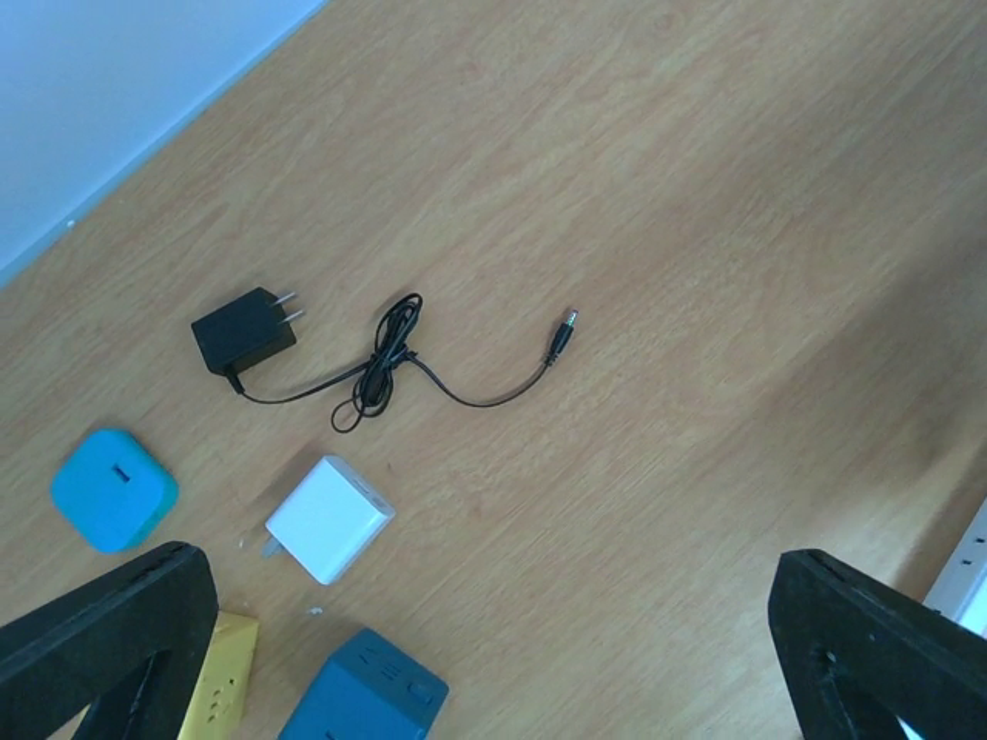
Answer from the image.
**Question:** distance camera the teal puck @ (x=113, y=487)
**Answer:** Approximately 36 cm.

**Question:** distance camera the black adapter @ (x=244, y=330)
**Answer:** Approximately 35 cm.

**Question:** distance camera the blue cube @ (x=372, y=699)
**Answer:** Approximately 28 cm.

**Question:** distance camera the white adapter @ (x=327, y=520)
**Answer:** Approximately 33 cm.

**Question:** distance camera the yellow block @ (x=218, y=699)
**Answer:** Approximately 31 cm.

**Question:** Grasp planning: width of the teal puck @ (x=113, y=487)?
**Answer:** Approximately 7 cm.

